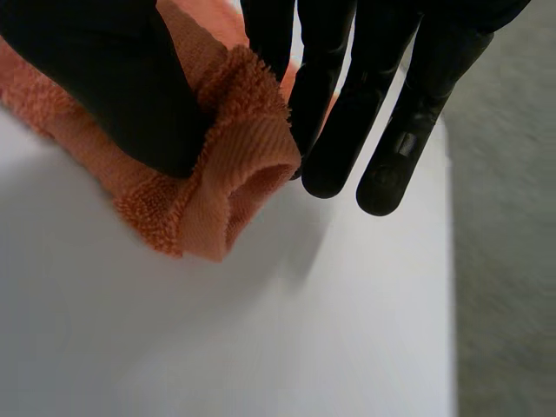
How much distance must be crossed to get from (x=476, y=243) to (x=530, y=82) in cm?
31.4

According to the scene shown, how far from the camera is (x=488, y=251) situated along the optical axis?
0.682 m

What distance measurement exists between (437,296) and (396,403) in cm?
9.4

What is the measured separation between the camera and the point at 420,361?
0.187 metres

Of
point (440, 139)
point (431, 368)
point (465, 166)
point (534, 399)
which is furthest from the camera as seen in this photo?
point (534, 399)

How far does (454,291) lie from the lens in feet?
2.507

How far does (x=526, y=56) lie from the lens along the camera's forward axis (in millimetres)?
502

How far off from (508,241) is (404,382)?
2.030ft

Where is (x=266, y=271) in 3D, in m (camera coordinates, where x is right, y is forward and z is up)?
(-0.004, 0.151, -0.029)

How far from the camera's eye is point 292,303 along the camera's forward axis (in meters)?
0.152

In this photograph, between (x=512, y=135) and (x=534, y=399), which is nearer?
(x=512, y=135)

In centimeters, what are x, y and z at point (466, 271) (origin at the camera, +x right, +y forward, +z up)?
(41.0, 72.6, -14.0)

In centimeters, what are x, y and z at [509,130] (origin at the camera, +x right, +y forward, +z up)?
(38.7, 56.0, 12.4)

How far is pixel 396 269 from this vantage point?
0.216 metres

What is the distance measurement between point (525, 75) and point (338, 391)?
0.578m

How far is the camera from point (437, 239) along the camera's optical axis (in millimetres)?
277

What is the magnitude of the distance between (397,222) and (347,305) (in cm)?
9.8

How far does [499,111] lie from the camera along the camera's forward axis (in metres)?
0.551

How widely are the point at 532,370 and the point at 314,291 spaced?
922 millimetres

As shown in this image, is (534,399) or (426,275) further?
(534,399)

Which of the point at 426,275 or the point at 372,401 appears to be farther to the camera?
the point at 426,275

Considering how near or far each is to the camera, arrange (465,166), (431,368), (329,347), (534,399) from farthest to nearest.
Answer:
(534,399) → (465,166) → (431,368) → (329,347)

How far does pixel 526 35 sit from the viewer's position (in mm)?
489
